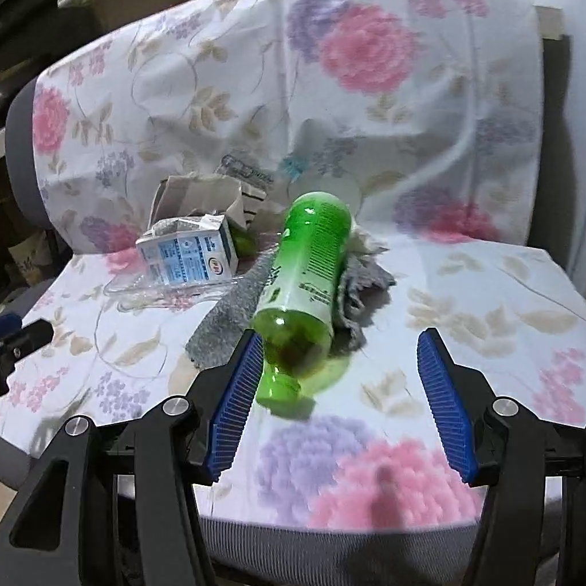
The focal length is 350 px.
Grasp planning: width of the green bottle? Report lengths in centimetres. Answer in JSON.
Answer: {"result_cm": 5.8}
For this photo, is the grey cloth @ (212,344) or the crushed white carton closer to the camera? Answer in JSON.
Answer: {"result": "grey cloth"}
Tell me how far it is between the grey cloth @ (212,344) and the flowered chair cover @ (386,85). Report lengths in centimetres. Answer in JSON.
Answer: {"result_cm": 32.6}
The flowered chair cover and the green bottle: which of them is farther from the lens? Answer in JSON.
Answer: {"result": "flowered chair cover"}
